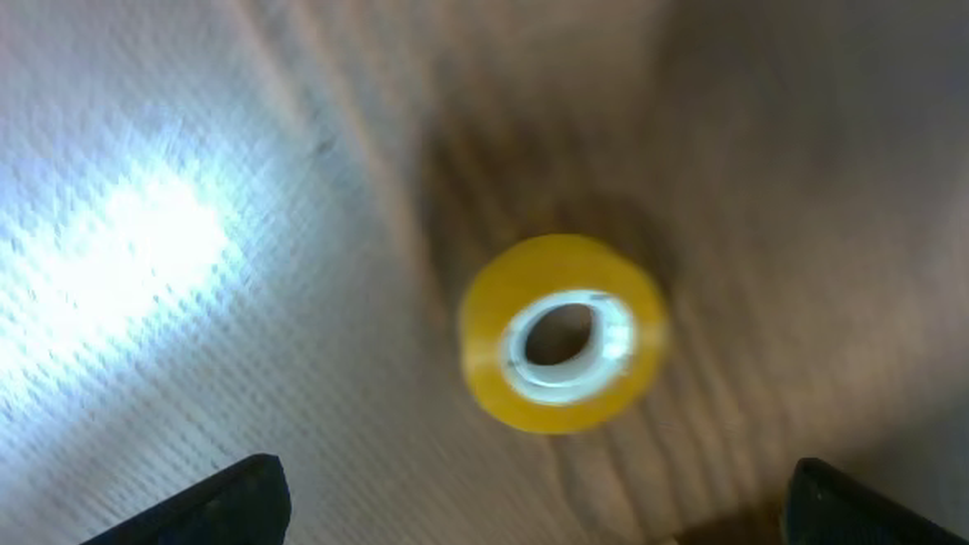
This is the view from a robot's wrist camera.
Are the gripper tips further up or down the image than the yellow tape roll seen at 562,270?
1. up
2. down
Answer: 2. down
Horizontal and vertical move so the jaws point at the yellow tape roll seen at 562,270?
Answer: Right 0.009 metres, then up 0.018 metres
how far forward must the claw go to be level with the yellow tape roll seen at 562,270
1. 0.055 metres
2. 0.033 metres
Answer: 1. 0.055 metres
